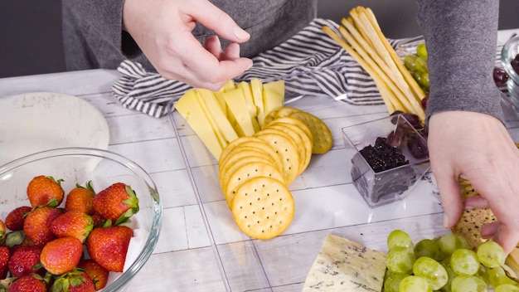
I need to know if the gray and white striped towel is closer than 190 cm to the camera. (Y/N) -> Y
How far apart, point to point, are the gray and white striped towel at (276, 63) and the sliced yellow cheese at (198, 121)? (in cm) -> 17.1 cm
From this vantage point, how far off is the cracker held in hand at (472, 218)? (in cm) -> 81.7 cm
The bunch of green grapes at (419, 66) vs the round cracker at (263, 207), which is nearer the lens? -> the round cracker
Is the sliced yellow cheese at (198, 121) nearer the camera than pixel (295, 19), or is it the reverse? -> the sliced yellow cheese at (198, 121)
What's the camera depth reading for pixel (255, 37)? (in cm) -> 105.4 cm
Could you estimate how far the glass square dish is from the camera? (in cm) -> 85.4 cm
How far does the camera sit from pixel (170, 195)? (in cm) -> 89.8 cm
